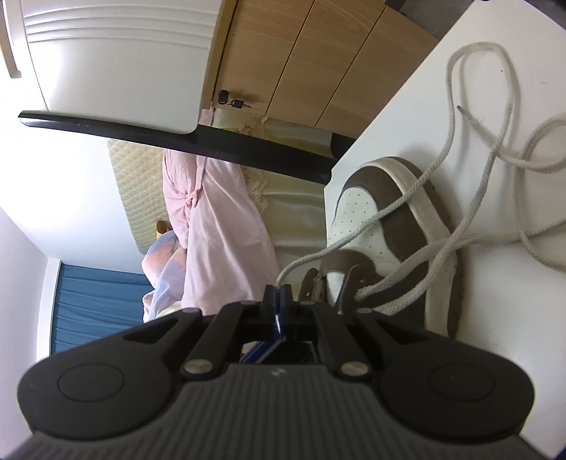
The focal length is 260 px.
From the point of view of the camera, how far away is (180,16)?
15.9 centimetres

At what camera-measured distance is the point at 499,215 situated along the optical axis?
120mm

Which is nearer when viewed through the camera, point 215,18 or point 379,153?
point 215,18

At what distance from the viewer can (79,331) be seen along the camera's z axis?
249.9cm

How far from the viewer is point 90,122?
0.266 m

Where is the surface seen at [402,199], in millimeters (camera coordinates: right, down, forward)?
(81, -19, 158)

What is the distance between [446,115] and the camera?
0.163 metres

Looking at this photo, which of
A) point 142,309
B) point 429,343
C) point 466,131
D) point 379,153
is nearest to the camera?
point 429,343

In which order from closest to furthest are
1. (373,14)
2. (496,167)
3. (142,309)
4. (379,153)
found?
(496,167) → (379,153) → (373,14) → (142,309)

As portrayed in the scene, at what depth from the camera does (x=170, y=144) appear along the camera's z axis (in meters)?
0.306

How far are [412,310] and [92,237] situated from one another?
2.933 m

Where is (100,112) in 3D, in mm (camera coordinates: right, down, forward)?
(-223, -146, 256)

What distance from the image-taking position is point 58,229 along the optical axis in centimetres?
208.2

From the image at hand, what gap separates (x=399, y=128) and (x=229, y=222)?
0.453 m

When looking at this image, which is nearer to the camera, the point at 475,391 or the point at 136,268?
the point at 475,391

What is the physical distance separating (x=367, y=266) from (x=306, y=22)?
20.52 inches

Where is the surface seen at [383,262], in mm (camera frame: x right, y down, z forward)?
(67, 21, 157)

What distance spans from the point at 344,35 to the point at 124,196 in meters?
1.508

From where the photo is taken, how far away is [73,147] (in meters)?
1.237

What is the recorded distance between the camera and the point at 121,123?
0.277m

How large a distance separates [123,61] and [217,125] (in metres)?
0.588

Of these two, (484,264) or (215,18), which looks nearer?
(484,264)

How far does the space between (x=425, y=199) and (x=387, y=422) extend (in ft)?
0.500
